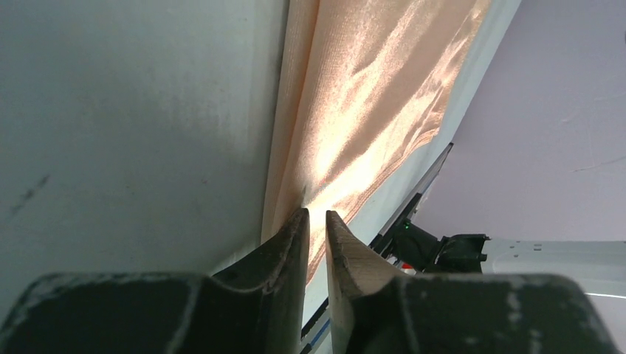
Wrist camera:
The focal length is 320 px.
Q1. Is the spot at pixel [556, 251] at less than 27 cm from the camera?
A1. No.

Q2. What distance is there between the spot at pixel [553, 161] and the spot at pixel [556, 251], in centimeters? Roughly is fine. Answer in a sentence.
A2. The distance of the spot at pixel [553, 161] from the spot at pixel [556, 251] is about 32 cm.

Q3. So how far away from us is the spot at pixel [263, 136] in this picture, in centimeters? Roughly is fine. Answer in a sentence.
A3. The range from the camera to the spot at pixel [263, 136] is 10 cm.

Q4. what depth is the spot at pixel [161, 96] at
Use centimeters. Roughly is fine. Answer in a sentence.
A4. From where the picture was taken, the spot at pixel [161, 96] is about 6 cm away.

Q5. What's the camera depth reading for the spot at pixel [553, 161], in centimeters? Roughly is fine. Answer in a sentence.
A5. From the viewpoint of this photo, the spot at pixel [553, 161] is 63 cm away.

